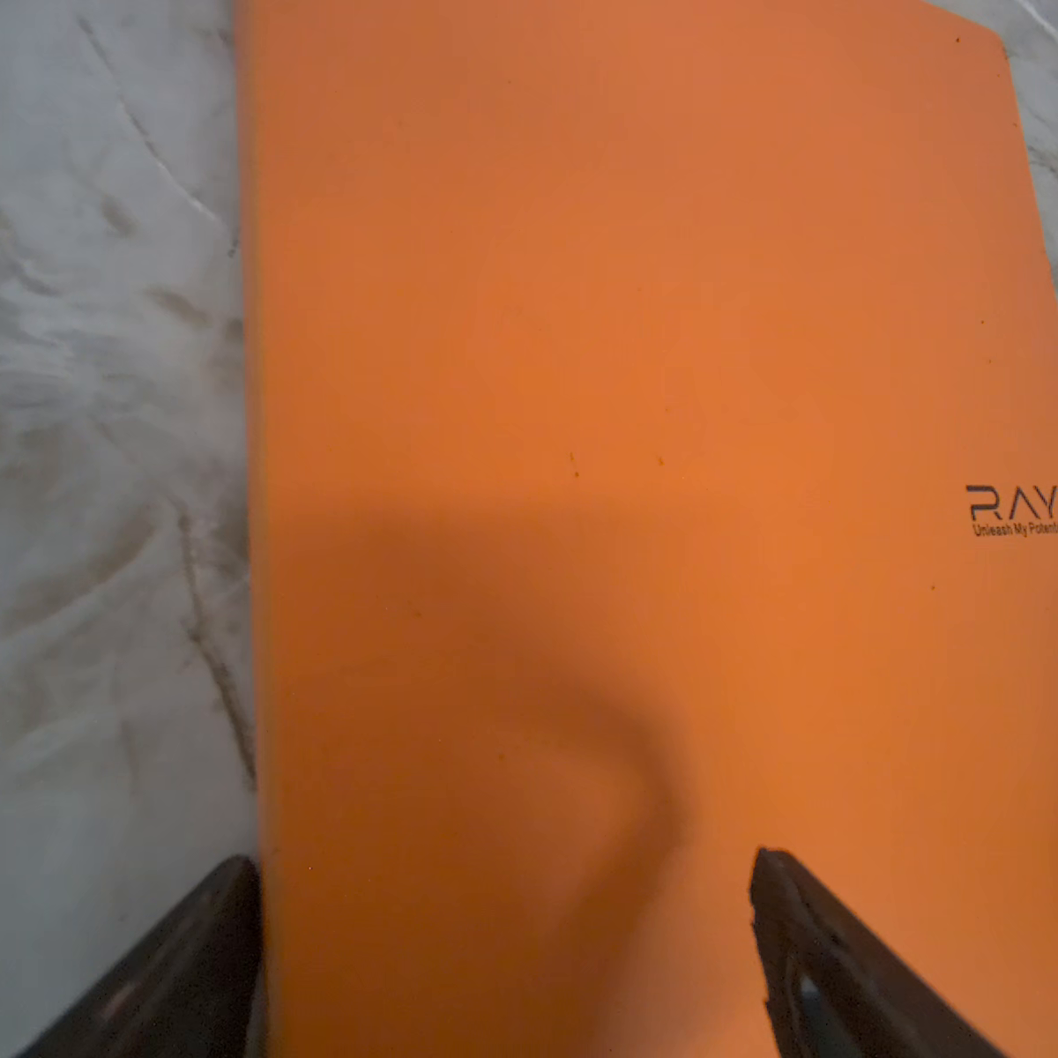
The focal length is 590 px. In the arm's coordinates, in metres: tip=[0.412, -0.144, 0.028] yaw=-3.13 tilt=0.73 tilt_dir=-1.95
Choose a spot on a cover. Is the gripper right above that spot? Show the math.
Cover: pixel (593, 411)
Spot straight below the gripper: (493, 886)
Offset right in the image ~ 0.019 m
Offset up in the image ~ 0.080 m
Image right, in the arm's axes = (cos(yaw), sin(yaw)) = (cos(-3.13), sin(-3.13)) = (-1.000, -0.012)
Image up, in the arm's axes = (-sin(yaw), cos(yaw)) = (0.012, -1.000)
Move = offset right * image right + offset up * image up = 0.019 * (-1.000, -0.012) + 0.080 * (0.012, -1.000) = (-0.018, -0.080) m
Target = tip + move = (0.412, -0.144) + (-0.018, -0.080) = (0.394, -0.224) m
Distance to move = sqrt((-0.018)**2 + (-0.080)**2) = 0.082 m
Lined up (within 0.02 m)? 0.082 >= 0.02, so no
